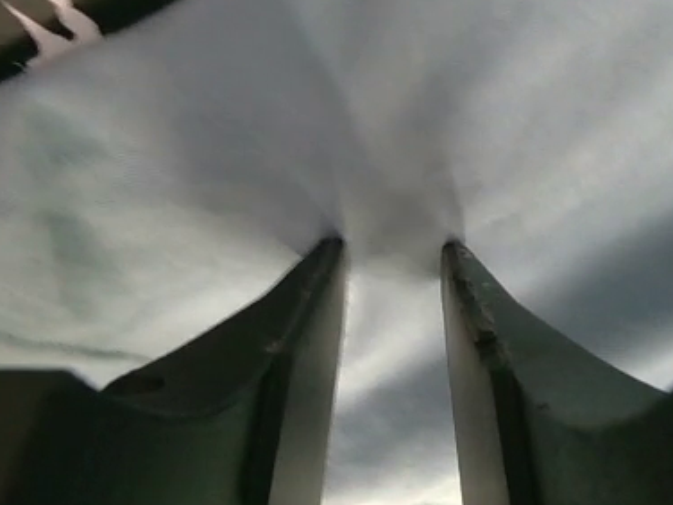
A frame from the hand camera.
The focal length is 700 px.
How far in front of the end effector tip, along its axis, is the cloth seen at 648,56?
0.8 cm
Left or right: where is the cloth seen at 648,56 relative to the jaws?
A) right
B) left
A)
